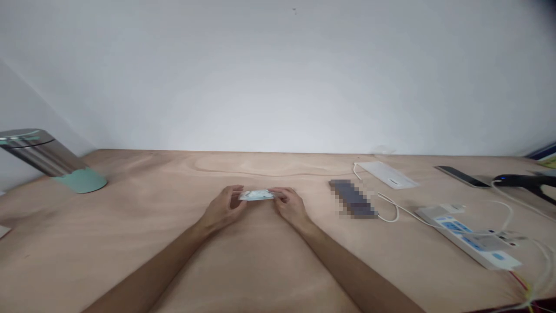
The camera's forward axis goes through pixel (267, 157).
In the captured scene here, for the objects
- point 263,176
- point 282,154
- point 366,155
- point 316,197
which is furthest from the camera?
point 366,155

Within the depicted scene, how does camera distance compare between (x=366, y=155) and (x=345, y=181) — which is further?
(x=366, y=155)

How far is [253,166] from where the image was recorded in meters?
0.548

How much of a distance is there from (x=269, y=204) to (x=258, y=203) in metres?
0.030

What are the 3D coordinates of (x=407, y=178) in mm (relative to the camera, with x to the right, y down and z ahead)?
(593, 120, 578)

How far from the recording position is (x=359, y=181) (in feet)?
1.693

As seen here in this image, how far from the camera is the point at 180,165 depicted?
52.5 centimetres

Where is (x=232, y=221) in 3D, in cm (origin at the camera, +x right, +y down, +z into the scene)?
(-7.6, 18.9, 30.6)

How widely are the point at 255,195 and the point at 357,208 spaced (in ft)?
1.011

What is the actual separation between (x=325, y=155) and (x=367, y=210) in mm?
358

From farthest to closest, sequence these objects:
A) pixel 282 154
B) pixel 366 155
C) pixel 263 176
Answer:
pixel 366 155
pixel 282 154
pixel 263 176

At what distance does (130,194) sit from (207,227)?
0.897ft

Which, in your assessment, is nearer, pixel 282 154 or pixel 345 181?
pixel 345 181

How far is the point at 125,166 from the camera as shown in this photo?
0.479 meters

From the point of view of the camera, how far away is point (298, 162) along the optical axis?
606mm

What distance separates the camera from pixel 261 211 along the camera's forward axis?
37.4cm

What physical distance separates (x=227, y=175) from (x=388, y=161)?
787 millimetres

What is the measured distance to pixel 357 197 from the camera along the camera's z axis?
16.92 inches

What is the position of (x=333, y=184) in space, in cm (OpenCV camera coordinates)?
(23.3, 12.5, 47.8)

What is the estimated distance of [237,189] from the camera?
373 mm

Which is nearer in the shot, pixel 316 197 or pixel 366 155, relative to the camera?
pixel 316 197

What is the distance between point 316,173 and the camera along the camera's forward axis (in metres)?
0.551

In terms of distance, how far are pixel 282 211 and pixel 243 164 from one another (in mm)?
288
